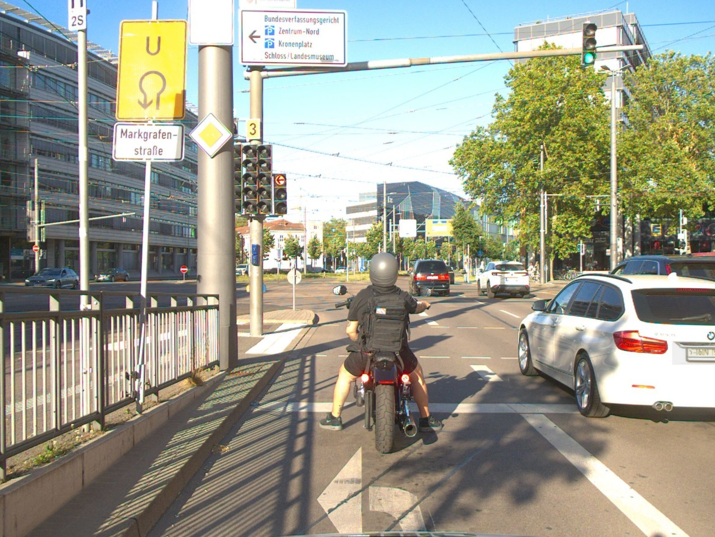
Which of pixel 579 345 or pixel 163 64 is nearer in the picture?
pixel 163 64

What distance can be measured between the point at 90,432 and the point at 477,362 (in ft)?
23.0

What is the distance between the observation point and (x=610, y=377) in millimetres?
6975

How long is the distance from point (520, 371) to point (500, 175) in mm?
56548

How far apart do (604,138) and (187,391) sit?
5845 centimetres

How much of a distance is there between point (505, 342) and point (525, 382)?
17.0 feet

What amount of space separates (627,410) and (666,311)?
103 cm

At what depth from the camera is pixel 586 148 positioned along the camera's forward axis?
200 ft

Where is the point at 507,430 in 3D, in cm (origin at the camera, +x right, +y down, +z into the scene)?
(142, 147, 682)

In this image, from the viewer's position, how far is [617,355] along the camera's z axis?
22.2 ft

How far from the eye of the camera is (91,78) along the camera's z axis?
5790mm

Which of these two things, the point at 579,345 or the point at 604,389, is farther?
the point at 579,345

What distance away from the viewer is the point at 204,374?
8099 millimetres

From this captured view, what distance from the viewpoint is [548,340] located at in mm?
9101

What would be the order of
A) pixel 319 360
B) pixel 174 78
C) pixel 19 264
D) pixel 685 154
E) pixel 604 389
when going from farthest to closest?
1. pixel 19 264
2. pixel 685 154
3. pixel 319 360
4. pixel 604 389
5. pixel 174 78

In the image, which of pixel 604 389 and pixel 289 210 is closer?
pixel 604 389

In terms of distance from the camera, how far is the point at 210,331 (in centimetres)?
887

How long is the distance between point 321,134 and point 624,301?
20526 mm

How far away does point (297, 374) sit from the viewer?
10007 mm

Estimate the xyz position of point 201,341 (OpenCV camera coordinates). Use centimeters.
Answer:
(-179, 80, 835)

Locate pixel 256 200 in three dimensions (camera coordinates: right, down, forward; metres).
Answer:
(-2.06, -1.33, 14.85)

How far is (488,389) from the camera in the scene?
898 centimetres

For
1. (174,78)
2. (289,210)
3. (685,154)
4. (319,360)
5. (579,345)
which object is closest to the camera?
(174,78)
